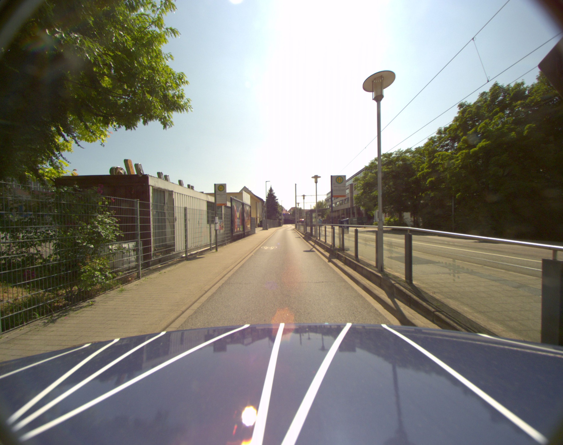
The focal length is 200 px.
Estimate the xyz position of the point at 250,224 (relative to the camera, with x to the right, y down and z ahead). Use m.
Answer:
(-3.42, 0.01, 20.87)

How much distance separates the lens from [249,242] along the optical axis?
603 inches

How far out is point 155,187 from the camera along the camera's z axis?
667 centimetres

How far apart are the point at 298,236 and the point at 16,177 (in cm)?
2031

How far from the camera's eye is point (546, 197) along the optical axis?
1436 cm

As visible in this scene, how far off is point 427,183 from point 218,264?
2495cm

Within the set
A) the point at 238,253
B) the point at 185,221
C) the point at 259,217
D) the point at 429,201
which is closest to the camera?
the point at 185,221

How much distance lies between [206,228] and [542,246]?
1838cm

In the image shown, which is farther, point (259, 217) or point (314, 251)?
point (259, 217)

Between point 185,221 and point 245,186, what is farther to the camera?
point 245,186

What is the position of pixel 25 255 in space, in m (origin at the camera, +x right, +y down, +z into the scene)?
(-3.81, 0.46, 2.92)

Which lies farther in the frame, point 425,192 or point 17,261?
point 425,192

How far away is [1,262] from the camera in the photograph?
2.92 m

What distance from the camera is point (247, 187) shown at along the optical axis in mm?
63272

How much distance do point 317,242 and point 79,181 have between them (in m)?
11.0

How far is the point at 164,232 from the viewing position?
726cm

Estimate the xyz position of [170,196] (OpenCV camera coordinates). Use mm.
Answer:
(-4098, -1013, 7236)

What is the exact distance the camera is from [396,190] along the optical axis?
1156 inches

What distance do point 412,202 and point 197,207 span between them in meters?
25.7

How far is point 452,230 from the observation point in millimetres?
19246

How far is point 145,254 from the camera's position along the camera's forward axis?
6143mm

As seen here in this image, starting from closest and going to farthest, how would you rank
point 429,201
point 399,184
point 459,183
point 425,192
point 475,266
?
point 475,266, point 459,183, point 429,201, point 399,184, point 425,192

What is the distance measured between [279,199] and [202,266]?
55.9 m
